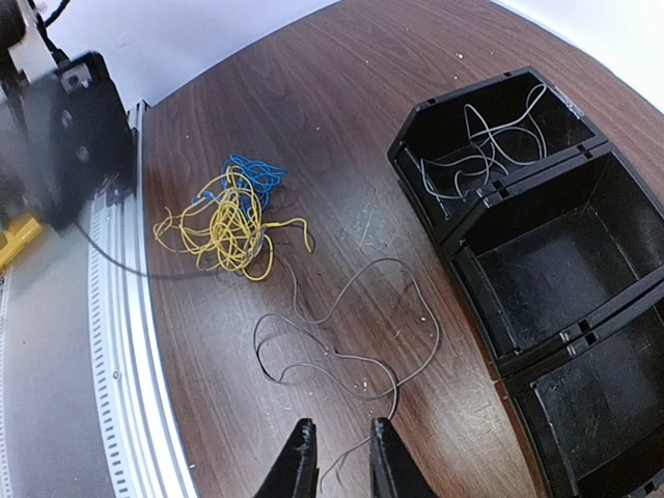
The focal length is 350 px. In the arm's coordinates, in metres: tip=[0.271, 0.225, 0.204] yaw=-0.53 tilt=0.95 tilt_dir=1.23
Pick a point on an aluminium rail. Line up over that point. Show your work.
Aluminium rail: at (125, 363)
Where the gripper would land: (405, 428)
Offset right in the image ≈ -0.329 m
Offset up in the image ≈ 0.059 m
Image right, in the arm's axes = (cos(yaw), sin(yaw)) = (cos(-0.53), sin(-0.53)) = (0.863, -0.506)
Image up, in the arm's axes = (-sin(yaw), cos(yaw)) = (0.506, 0.863)
Move = offset right × image right + offset up × image up = -0.329 × (0.863, -0.506) + 0.059 × (0.506, 0.863) = (-0.254, 0.217) m
Target = tip + move = (0.271, 0.225) + (-0.254, 0.217) = (0.017, 0.442) m
Length of the move = √((-0.254)² + 0.217²) = 0.334 m
Lined up before moving (within 0.02 m)? 0.334 ≥ 0.02, so no
